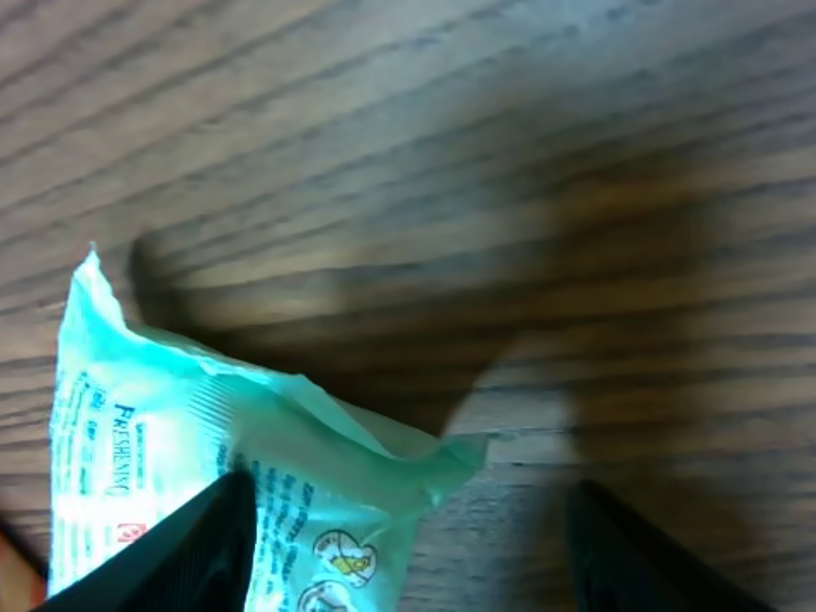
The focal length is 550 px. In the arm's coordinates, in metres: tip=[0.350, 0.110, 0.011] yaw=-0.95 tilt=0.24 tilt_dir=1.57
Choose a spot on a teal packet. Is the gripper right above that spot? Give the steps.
Teal packet: pixel (170, 413)
Spot straight below the gripper: (412, 506)
Gap right in the picture ≈ -0.039 m
Gap up in the picture ≈ 0.017 m
Picture right, in the arm's axes = (cos(yaw), sin(yaw)) = (cos(-0.95), sin(-0.95)) = (0.582, -0.813)
Picture up, in the arm's axes = (-sin(yaw), cos(yaw)) = (0.813, 0.582)
Move = gap right * picture right + gap up * picture up = -0.039 * (0.582, -0.813) + 0.017 * (0.813, 0.582) = (-0.009, 0.042) m
Target = tip + move = (0.350, 0.110) + (-0.009, 0.042) = (0.341, 0.152) m
Distance to move = sqrt((-0.009)^2 + 0.042^2) = 0.043 m
Lined up (within 0.02 m)? 0.043 >= 0.02, so no
